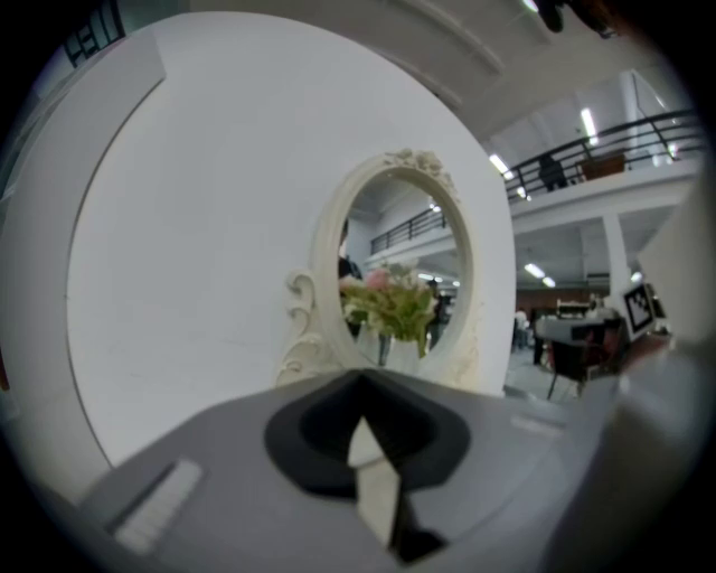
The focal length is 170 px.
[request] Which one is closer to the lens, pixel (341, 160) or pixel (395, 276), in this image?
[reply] Pixel (395, 276)
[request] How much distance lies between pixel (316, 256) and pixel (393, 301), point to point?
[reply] About 0.165 m
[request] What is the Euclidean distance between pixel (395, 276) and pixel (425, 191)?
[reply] About 0.408 m
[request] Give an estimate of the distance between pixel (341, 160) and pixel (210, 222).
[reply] About 0.342 m
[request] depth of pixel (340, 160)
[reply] About 0.373 m
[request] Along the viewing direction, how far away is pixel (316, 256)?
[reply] About 0.313 m
